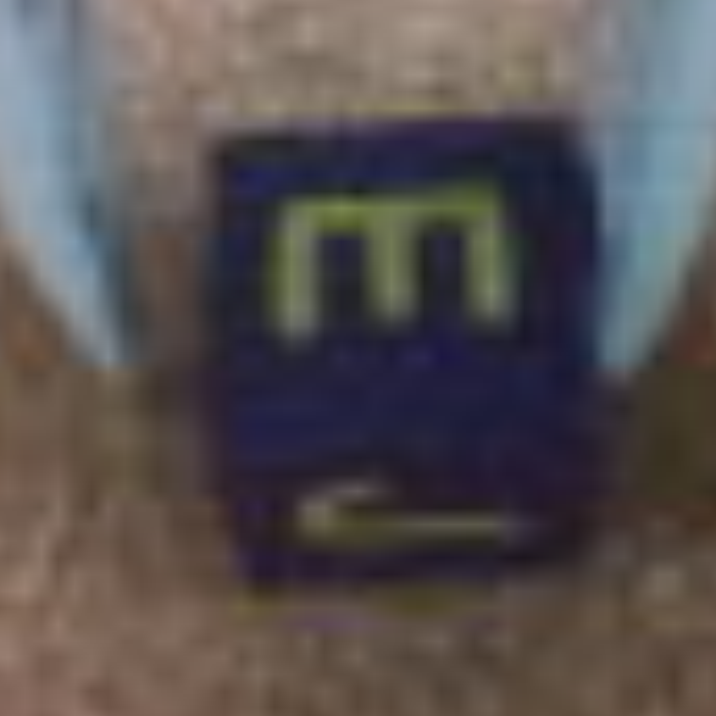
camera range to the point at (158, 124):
18.8 centimetres.
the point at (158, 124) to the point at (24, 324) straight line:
2.8 centimetres.
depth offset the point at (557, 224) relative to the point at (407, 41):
-4.3 centimetres.
